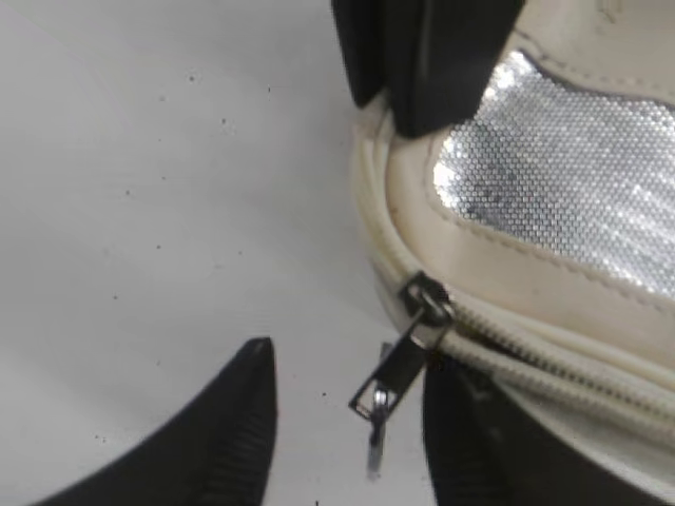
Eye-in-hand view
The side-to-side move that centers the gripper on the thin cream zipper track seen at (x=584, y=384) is 0.04 m right.
